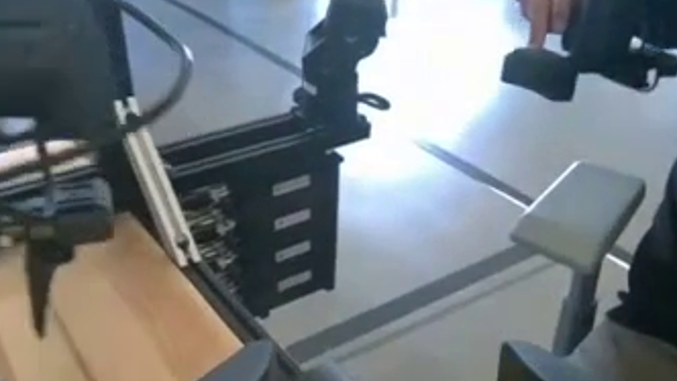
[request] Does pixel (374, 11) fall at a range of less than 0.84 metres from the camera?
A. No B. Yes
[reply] B
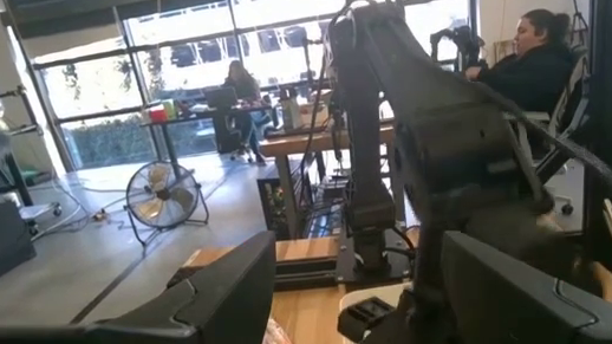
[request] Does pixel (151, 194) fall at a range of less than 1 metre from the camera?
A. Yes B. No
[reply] B
